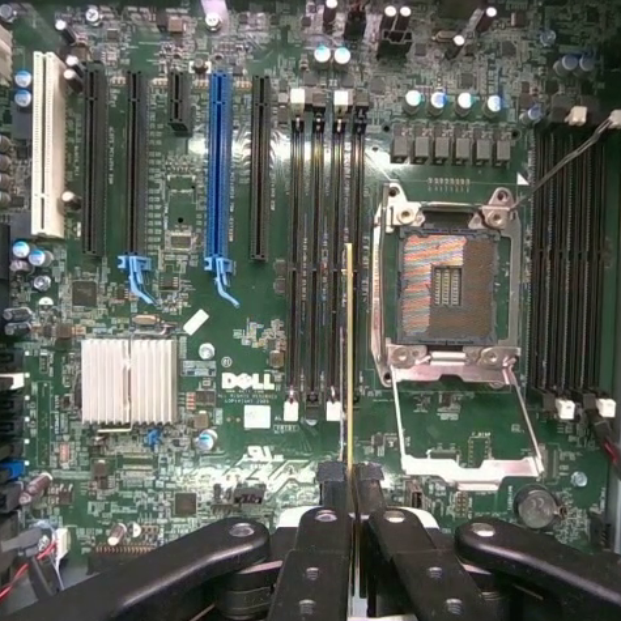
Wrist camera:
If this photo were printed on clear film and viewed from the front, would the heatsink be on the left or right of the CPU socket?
Left
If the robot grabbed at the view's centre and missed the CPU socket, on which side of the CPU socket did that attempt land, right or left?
Left
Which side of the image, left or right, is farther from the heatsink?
Right
